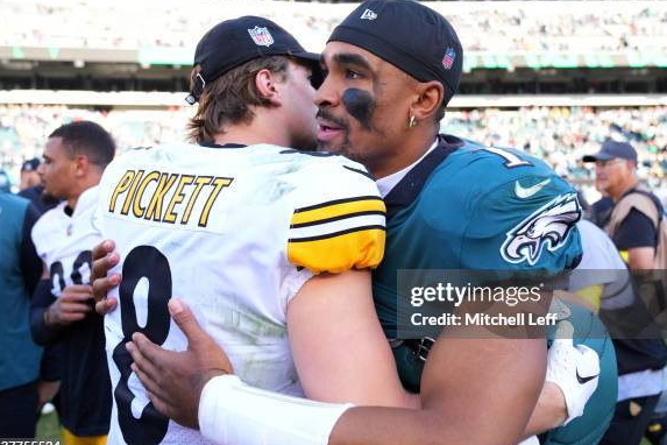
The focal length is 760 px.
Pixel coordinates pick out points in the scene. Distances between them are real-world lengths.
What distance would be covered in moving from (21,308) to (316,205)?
3.03 meters

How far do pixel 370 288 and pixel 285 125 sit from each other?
0.56 meters

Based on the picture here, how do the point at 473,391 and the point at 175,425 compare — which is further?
the point at 175,425

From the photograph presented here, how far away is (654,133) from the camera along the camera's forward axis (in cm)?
3033

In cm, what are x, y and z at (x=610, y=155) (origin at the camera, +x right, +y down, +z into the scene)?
(201, -48, 554)

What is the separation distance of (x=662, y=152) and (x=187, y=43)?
1929 centimetres

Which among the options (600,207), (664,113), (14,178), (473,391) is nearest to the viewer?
(473,391)

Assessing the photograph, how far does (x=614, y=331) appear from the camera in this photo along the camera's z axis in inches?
148

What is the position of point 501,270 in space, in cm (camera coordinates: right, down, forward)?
(31, 9, 142)

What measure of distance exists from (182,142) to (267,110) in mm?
236

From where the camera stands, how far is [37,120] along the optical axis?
27.3 m

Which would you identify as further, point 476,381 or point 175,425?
point 175,425

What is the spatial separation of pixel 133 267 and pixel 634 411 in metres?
2.85

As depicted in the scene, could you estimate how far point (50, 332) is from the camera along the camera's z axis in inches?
136

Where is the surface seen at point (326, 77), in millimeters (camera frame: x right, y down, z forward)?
(-17, -349, 1843)

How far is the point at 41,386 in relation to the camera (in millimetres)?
4328

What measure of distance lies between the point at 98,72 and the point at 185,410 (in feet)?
115

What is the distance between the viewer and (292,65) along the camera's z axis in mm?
1925

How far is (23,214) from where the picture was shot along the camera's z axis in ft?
13.0

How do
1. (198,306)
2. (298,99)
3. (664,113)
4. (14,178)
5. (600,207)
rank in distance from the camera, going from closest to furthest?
(198,306) < (298,99) < (600,207) < (14,178) < (664,113)

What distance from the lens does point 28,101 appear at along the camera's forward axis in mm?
30912

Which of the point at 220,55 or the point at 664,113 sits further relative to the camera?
the point at 664,113

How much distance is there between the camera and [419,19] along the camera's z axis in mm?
1755
